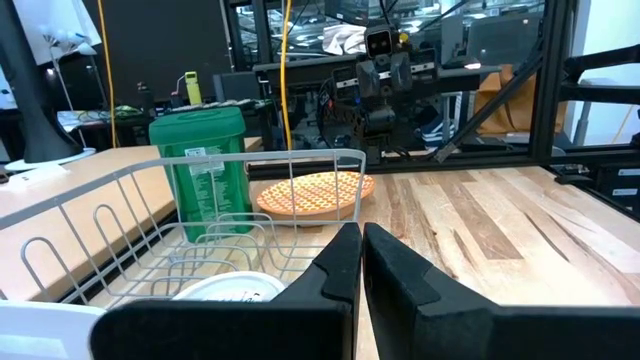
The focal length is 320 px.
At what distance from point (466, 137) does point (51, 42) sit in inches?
175.29

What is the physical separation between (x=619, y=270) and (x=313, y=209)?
38.0 centimetres

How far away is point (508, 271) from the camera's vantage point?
0.378 metres

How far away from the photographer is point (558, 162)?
70.6 cm

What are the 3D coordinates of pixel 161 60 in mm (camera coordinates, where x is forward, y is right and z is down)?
(3209, -1612, -1233)

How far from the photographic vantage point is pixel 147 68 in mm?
3203

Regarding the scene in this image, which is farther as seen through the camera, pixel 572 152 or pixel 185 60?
pixel 185 60

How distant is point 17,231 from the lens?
1.968ft

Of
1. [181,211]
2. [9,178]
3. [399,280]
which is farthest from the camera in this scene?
[9,178]

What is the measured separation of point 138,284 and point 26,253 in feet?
0.823

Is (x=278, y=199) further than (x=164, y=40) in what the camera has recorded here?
No

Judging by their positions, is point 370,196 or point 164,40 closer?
point 370,196

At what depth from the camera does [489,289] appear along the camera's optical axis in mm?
348

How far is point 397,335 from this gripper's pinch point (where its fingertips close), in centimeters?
4.4

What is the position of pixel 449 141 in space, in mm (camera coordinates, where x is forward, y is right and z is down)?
(730, 286, -96)

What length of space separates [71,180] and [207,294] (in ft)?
3.293

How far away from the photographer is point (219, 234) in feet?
1.613

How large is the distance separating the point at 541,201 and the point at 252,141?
1038mm

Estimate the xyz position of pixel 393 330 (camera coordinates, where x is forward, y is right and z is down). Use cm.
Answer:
(7.0, 1.5, 3.2)

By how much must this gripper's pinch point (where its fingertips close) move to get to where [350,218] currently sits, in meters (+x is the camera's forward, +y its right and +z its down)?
(0.421, 0.035, 0.037)

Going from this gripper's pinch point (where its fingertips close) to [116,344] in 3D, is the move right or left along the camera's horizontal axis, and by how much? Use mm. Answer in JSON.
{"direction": "left", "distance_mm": 33}

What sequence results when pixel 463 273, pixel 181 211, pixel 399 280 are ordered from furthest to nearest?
1. pixel 181 211
2. pixel 463 273
3. pixel 399 280

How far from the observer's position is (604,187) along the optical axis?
70.2 centimetres

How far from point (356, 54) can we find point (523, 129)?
100.7cm

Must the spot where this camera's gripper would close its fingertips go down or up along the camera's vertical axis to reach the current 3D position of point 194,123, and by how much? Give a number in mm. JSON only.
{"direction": "up", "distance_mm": 106}

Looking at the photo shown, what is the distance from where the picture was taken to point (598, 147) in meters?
0.733

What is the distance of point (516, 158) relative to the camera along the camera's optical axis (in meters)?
0.725
